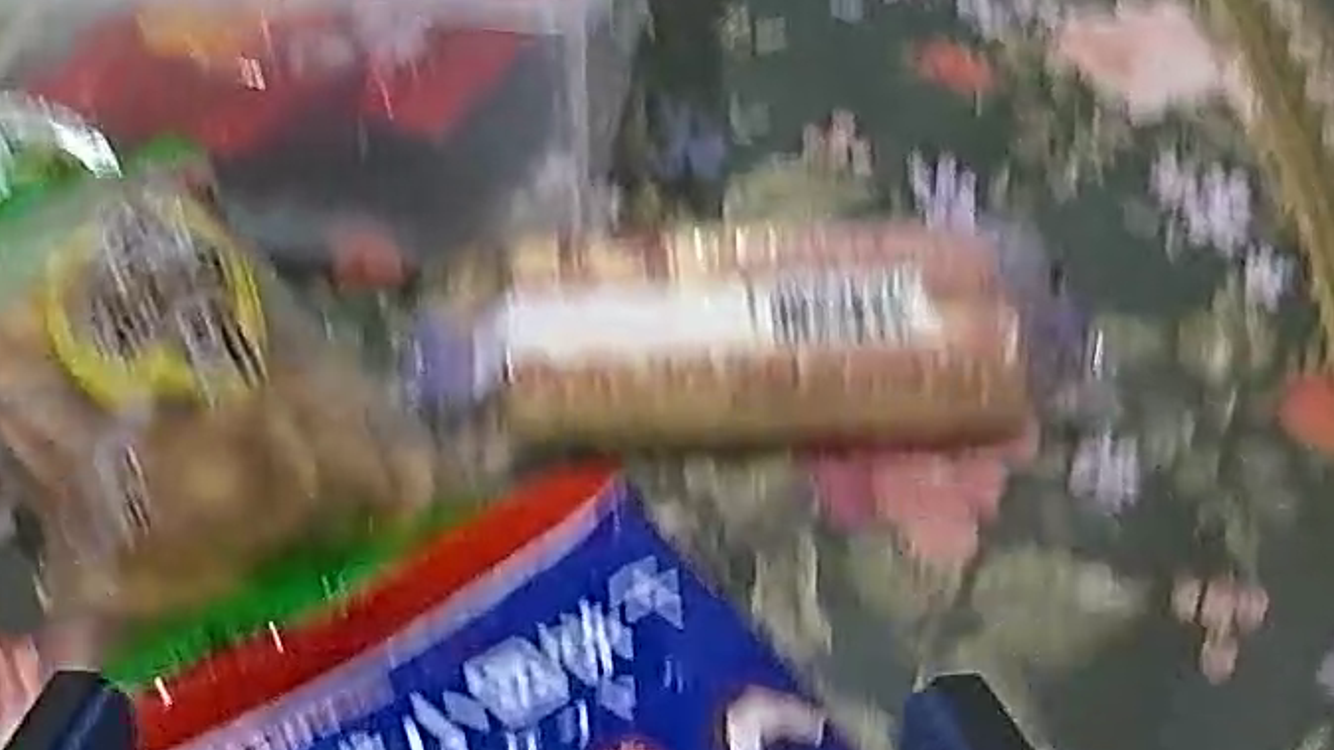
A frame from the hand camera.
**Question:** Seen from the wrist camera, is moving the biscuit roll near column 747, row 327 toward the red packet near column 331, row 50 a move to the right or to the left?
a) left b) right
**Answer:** a) left

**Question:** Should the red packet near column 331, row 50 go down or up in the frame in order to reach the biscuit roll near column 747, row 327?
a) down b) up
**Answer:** a) down

